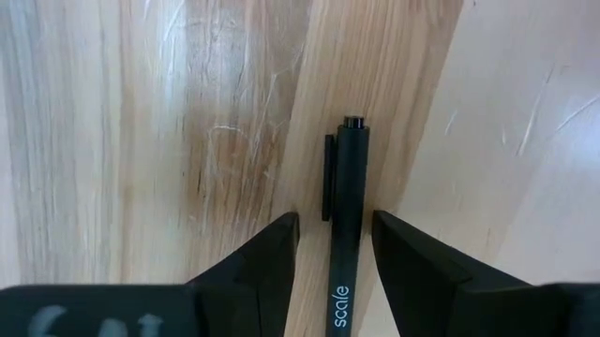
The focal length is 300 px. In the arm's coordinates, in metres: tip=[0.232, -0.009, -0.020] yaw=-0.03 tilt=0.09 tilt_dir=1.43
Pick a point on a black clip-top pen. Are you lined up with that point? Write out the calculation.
Black clip-top pen: at (347, 149)
Spot straight below the gripper: (331, 224)
Gap right in the image ≈ 0.003 m
Gap up in the image ≈ 0.029 m
Image right, in the arm's axes = (cos(yaw), sin(yaw)) = (cos(-0.03), sin(-0.03)) = (1.000, -0.030)
Image up, in the arm's axes = (-sin(yaw), cos(yaw)) = (0.030, 1.000)
Move = gap right × image right + gap up × image up = 0.003 × (1.000, -0.030) + 0.029 × (0.030, 1.000) = (0.004, 0.029) m
Target = tip + move = (0.232, -0.009) + (0.004, 0.029) = (0.236, 0.020) m
Distance to move = √(0.004² + 0.029²) = 0.029 m
Lined up (within 0.02 m)? 0.029 ≥ 0.02, so no
